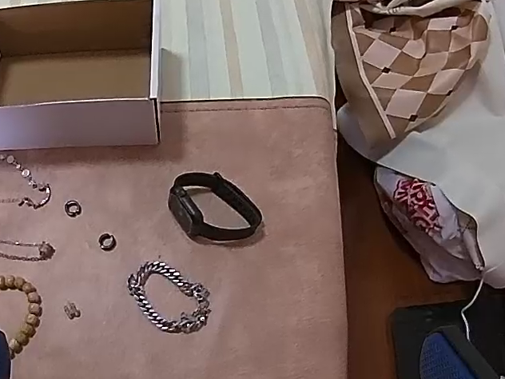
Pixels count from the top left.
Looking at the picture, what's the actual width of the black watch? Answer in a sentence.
The width of the black watch is 7.0 cm.

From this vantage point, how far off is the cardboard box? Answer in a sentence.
The cardboard box lies at roughly 46.9 cm from the camera.

